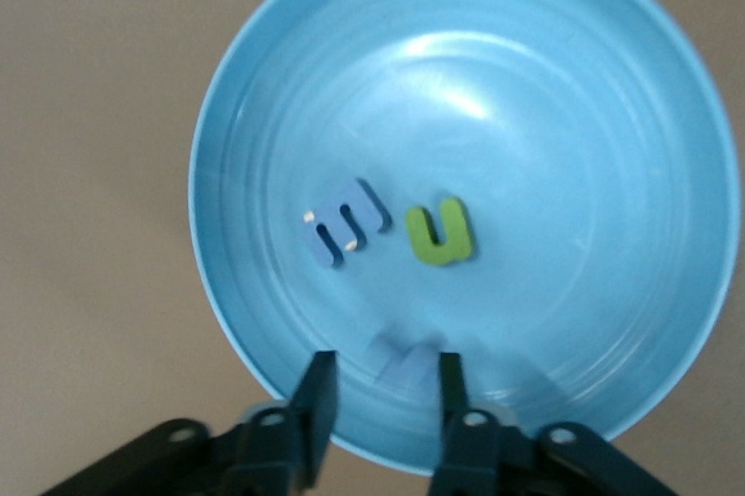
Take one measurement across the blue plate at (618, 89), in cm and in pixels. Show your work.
Actual span ≈ 19.8 cm
Opposite edges: (193, 242), (733, 140)
Apparent span = sqrt((733 - 193)^2 + (242 - 140)^2) = 550 px
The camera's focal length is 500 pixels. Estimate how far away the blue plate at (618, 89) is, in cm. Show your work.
Depth = focal length * actual span / apparent span = 500 * 19.8 / 550 = 18.0 cm
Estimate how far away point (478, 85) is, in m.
0.187
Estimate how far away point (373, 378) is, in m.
0.208
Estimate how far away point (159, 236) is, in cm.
24.2
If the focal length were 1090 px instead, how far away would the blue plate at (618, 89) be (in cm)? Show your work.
Depth = focal length * actual span / apparent span = 1090 * 19.8 / 550 = 39.2 cm
